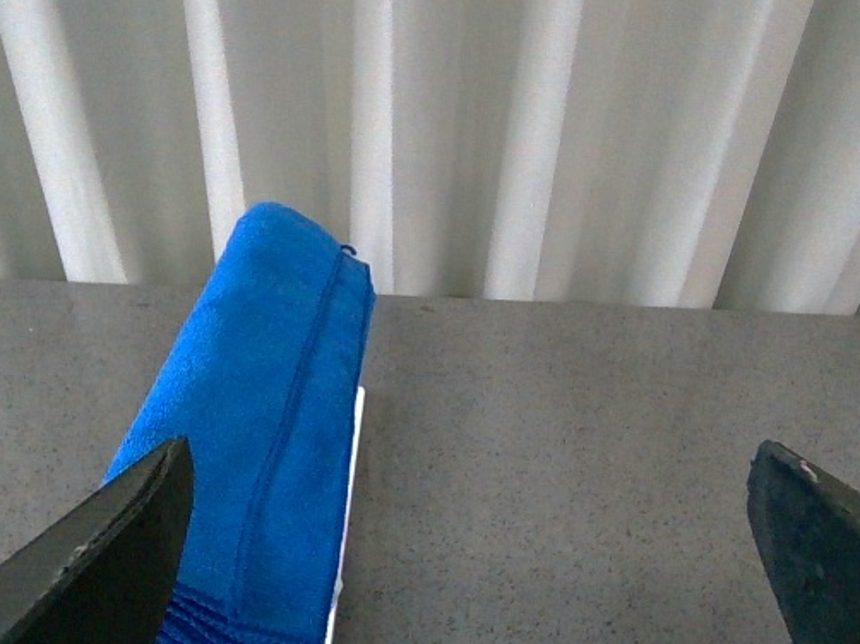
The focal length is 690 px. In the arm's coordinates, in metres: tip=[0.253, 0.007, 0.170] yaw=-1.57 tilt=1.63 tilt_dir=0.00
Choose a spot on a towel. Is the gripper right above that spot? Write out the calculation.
Towel: at (257, 435)
Where the gripper would land: below the image
Error right in the image ≈ -0.071 m
Error up in the image ≈ 0.181 m
Image right, in the arm's axes = (cos(yaw), sin(yaw)) = (cos(-1.57), sin(-1.57)) = (0.001, -1.000)
Image up, in the arm's axes = (-sin(yaw), cos(yaw)) = (1.000, 0.001)
Move = error right · image right + error up · image up = -0.071 · (0.001, -1.000) + 0.181 · (1.000, 0.001) = (0.181, 0.071) m
Target = tip + move = (0.253, 0.007) + (0.181, 0.071) = (0.434, 0.078) m
Distance to move = √(0.181² + 0.071²) = 0.194 m
Lined up (within 0.02 m)? 0.194 ≥ 0.02, so no
